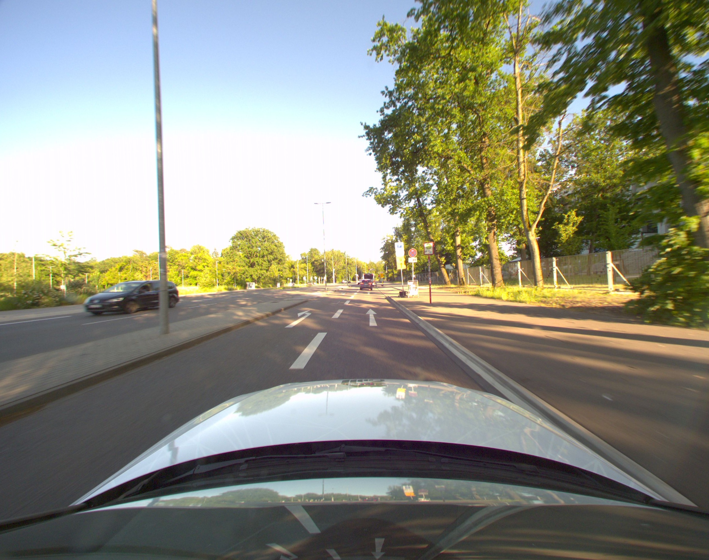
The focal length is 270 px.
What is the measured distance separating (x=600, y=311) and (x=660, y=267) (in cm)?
210

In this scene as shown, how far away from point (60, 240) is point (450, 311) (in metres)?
31.8

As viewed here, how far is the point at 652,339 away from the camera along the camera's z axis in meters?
4.81

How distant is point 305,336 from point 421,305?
6.97 meters

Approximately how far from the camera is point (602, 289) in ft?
41.0

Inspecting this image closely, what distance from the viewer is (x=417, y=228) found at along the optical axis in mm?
28878

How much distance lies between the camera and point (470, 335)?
233 inches

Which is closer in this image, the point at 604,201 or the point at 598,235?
the point at 598,235

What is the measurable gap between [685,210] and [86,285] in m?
37.3

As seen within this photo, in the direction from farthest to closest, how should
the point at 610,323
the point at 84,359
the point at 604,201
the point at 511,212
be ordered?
1. the point at 604,201
2. the point at 511,212
3. the point at 610,323
4. the point at 84,359

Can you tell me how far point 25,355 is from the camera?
16.3 ft

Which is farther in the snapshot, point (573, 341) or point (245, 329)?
point (245, 329)

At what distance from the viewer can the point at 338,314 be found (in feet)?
36.6

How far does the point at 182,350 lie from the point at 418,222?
28.3 meters

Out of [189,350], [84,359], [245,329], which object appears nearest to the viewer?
[84,359]

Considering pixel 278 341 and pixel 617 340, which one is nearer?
pixel 617 340

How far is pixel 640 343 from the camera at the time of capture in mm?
4568

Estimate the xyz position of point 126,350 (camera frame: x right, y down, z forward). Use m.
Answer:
(-4.67, 1.42, 5.32)

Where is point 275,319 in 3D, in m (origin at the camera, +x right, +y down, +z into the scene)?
(-3.25, 1.56, 10.28)

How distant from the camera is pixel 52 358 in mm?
4837

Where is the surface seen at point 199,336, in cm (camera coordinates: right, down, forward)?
(-400, 143, 665)

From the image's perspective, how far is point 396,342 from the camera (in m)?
6.28

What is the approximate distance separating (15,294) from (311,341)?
86.7ft
